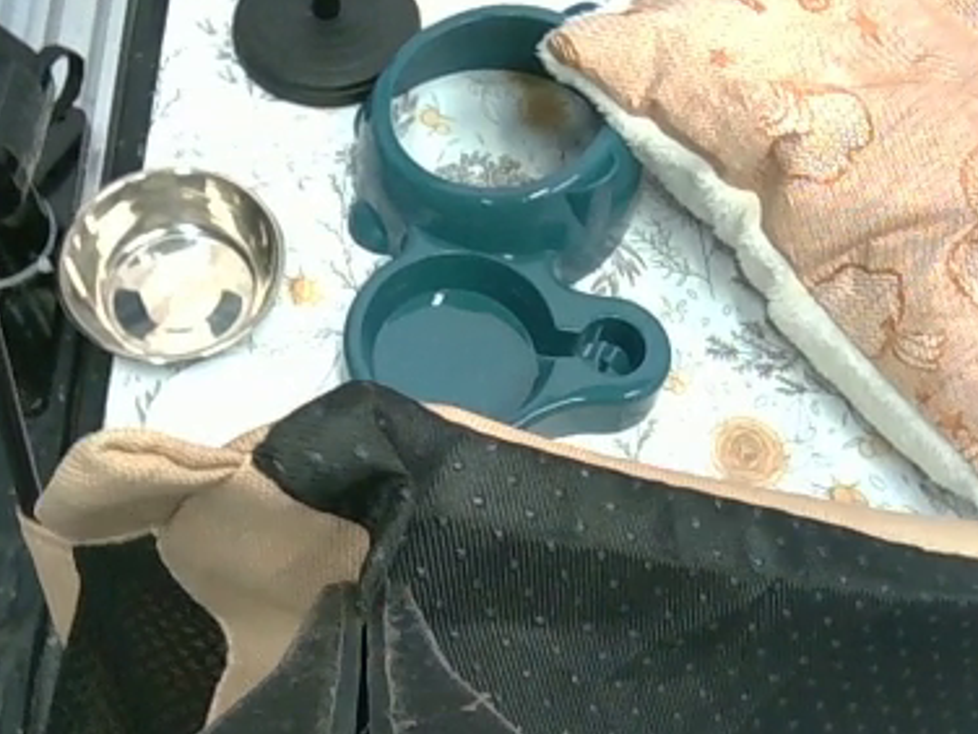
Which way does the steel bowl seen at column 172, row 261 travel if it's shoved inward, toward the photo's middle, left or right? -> right
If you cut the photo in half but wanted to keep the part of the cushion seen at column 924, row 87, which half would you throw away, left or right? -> left
